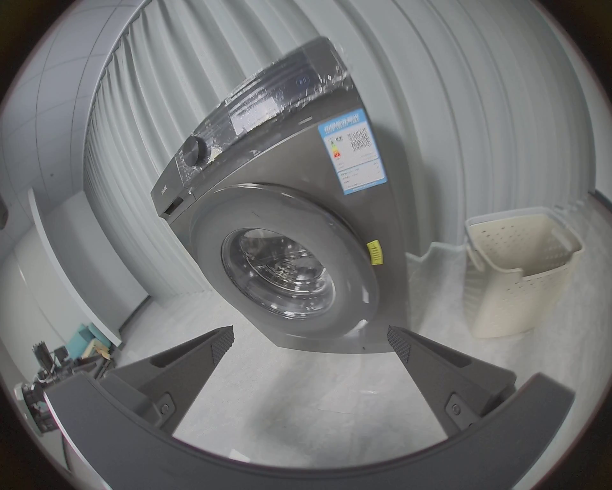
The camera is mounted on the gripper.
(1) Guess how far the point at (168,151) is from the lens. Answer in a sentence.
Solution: Seen from the camera, the point at (168,151) lies at a depth of 79.7 cm.
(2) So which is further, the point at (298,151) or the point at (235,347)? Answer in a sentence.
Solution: Of the point at (298,151) and the point at (235,347), the one with the larger depth is the point at (235,347).
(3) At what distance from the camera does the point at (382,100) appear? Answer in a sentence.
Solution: Measured from the camera, the point at (382,100) is 48.6 cm away.
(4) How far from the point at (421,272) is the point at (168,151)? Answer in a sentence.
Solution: The point at (168,151) and the point at (421,272) sit about 167.3 cm from each other.
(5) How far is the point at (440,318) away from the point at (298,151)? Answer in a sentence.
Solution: The direct distance between the point at (440,318) and the point at (298,151) works out to 74.4 cm.
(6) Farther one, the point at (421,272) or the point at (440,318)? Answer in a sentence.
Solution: For the point at (421,272) versus the point at (440,318), the deeper object is the point at (421,272).
